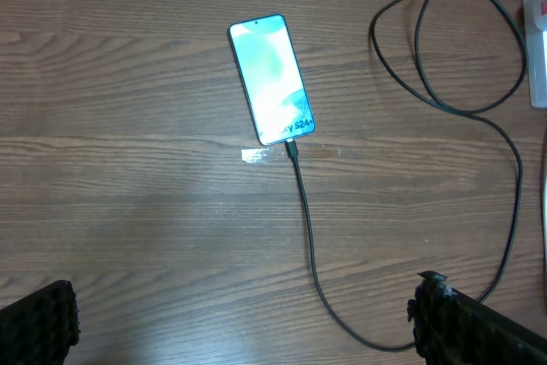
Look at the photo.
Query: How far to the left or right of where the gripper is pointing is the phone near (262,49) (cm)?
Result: Just about 3.4 centimetres right.
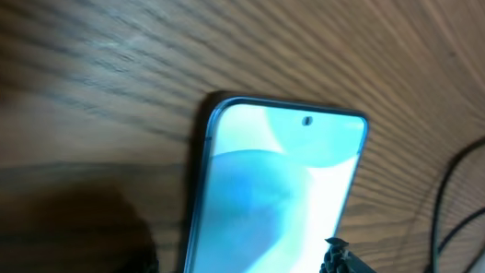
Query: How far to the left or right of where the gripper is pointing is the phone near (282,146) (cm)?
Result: Just about 1.8 centimetres right.
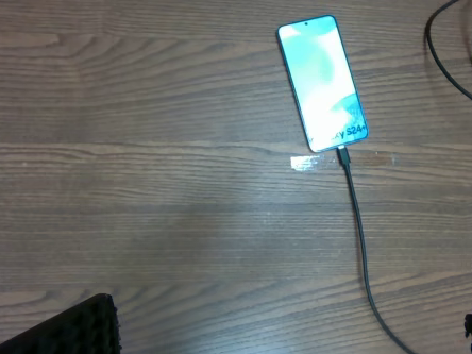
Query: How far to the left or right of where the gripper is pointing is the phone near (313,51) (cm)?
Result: Just about 3.4 centimetres right.
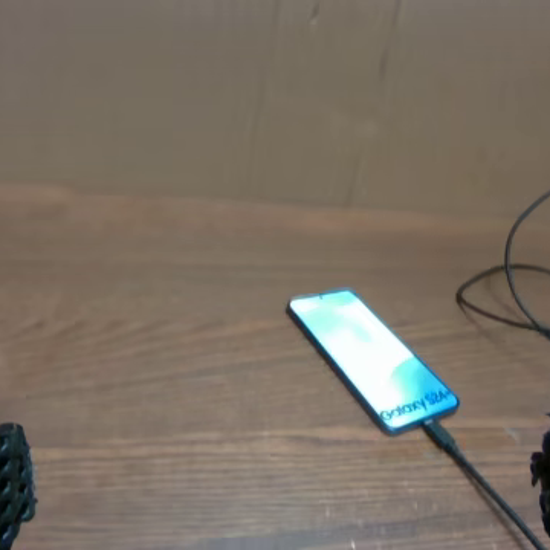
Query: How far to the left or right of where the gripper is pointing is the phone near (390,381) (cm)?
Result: Just about 9.4 centimetres right.
